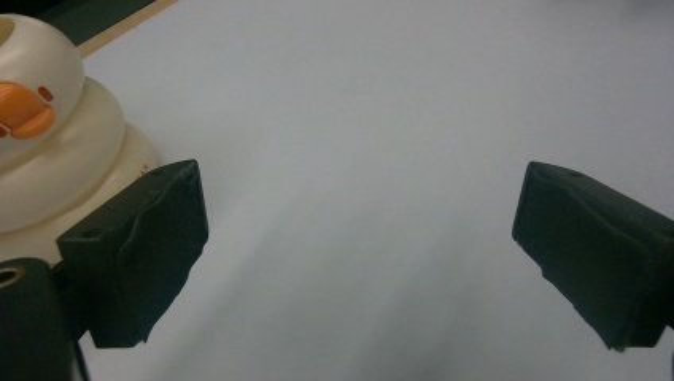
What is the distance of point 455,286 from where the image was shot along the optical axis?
149 millimetres

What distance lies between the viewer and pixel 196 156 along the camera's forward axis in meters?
0.230

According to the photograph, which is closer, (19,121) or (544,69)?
(19,121)

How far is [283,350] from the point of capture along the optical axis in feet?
0.473

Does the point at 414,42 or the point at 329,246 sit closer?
the point at 329,246

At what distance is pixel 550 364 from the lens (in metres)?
0.125

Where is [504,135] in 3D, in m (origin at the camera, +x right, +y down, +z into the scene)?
(0.096, -0.032, 0.197)

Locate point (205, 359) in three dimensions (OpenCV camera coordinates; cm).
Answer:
(-5.6, 7.2, 14.7)

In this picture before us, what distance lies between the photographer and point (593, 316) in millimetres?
70

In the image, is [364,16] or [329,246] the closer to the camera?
[329,246]

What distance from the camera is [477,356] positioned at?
13.1 centimetres

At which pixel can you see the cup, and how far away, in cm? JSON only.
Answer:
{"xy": [50, 151], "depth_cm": 15.2}

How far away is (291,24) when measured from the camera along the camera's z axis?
324mm

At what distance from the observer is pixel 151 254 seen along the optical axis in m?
0.072

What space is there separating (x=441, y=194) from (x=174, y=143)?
184mm

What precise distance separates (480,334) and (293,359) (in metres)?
0.076

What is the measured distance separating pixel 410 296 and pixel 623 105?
0.170 metres

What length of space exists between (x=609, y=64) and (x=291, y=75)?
0.711 ft
